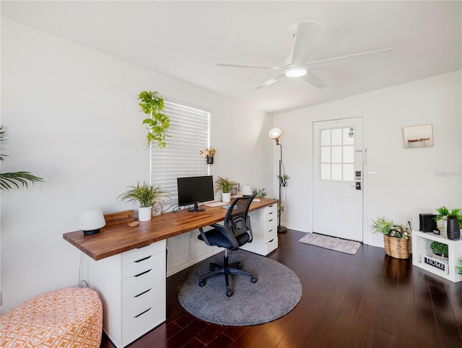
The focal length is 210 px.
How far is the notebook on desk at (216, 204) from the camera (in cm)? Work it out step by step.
Edges: (202, 204), (226, 204)
True size: about 34.6 cm
Size in the image = 226 - 202 = 24 px
Distance from the camera = focal length * true size / size in the image = 210 * 34.6 / 24 = 302.8 cm
